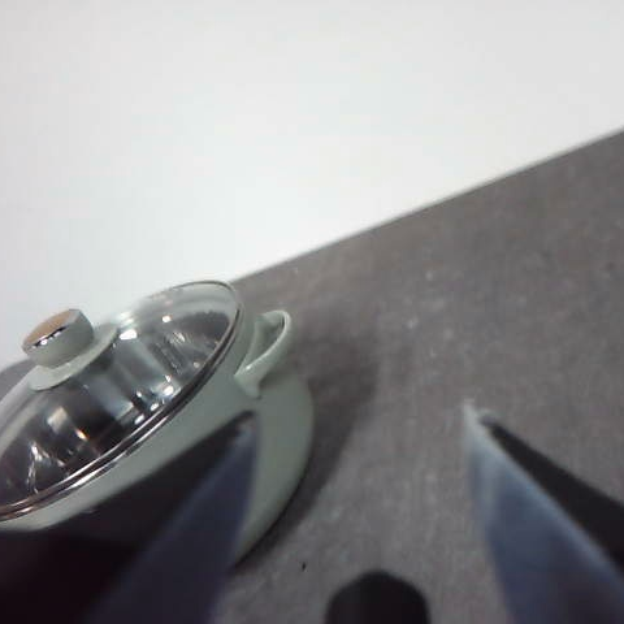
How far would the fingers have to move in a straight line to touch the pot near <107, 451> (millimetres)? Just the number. 269
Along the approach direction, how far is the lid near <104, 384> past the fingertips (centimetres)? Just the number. 27.8
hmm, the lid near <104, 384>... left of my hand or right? left
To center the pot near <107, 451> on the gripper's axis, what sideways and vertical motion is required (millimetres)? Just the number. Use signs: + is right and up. [-154, -131]
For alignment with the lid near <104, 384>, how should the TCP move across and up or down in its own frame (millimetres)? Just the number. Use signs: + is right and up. [-199, -140]
